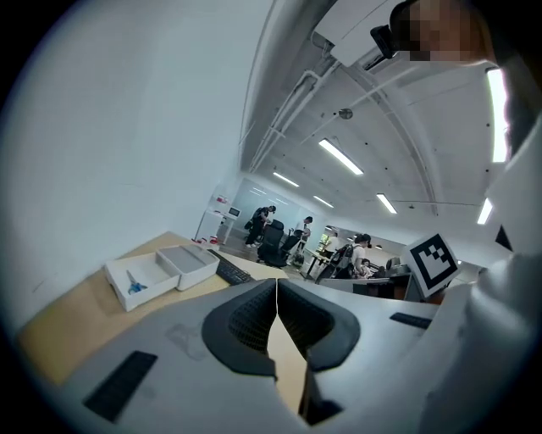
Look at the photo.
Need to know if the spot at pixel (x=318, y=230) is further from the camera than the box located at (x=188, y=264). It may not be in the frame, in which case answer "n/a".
yes
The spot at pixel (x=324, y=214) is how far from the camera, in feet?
roughly 18.5ft
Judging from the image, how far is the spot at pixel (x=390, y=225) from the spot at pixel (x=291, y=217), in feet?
roughly 13.2ft
